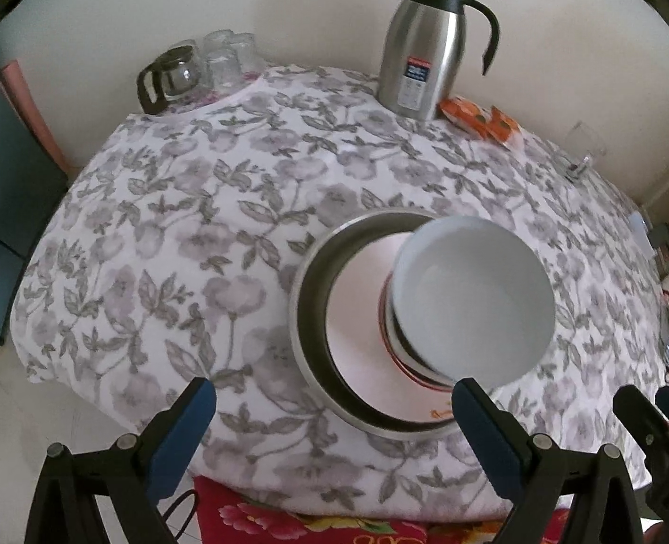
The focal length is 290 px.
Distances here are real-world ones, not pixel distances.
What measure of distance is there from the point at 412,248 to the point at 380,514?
0.233 m

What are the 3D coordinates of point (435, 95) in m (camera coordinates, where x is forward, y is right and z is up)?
(0.395, 0.166, 0.296)

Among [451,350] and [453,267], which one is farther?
[453,267]

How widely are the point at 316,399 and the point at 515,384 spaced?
0.732 feet

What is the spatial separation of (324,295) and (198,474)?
0.728ft

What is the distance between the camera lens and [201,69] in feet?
1.283

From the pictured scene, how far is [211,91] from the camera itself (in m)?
0.433

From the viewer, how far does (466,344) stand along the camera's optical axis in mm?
160

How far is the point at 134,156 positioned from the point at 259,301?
0.371 metres

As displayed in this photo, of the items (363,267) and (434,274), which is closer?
(434,274)

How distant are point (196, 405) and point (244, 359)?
0.186 meters

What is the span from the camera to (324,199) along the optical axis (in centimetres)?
34.7

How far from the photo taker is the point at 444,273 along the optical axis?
19.0 cm

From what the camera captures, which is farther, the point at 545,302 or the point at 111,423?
the point at 111,423

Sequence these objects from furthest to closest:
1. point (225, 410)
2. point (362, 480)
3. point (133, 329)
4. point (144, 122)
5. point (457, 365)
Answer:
point (144, 122) > point (133, 329) > point (225, 410) > point (362, 480) > point (457, 365)

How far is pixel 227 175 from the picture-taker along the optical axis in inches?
14.10

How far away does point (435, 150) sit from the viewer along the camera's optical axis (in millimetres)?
406

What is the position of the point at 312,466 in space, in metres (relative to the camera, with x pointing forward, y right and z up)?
(0.224, -0.020, -0.178)

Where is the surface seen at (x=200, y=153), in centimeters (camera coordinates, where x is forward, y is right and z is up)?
(38.2, -20.2, 18.4)

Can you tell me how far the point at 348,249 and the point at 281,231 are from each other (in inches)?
3.29

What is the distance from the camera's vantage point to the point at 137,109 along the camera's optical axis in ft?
1.500

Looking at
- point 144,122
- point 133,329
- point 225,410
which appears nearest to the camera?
point 225,410

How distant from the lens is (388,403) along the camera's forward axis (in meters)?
0.222
